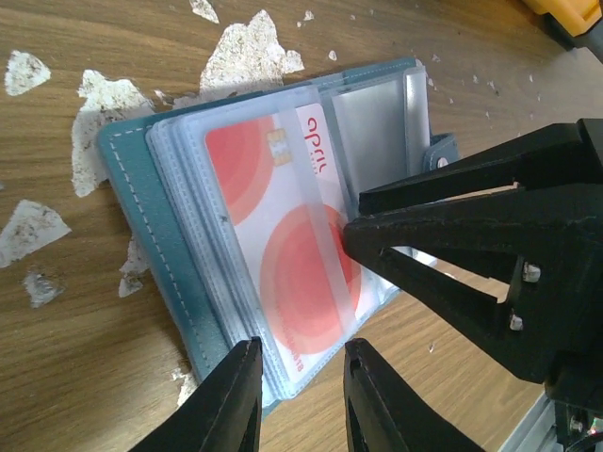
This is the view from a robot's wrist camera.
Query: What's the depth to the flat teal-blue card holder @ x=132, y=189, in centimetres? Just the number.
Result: 9.8
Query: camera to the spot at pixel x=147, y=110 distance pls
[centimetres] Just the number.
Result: 10.7
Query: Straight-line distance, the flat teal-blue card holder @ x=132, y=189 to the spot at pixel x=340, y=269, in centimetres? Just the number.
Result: 7.8
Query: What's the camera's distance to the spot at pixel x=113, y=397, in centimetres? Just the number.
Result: 10.1
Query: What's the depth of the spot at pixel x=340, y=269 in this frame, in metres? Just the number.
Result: 0.140
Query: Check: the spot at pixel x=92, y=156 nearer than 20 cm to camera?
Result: yes
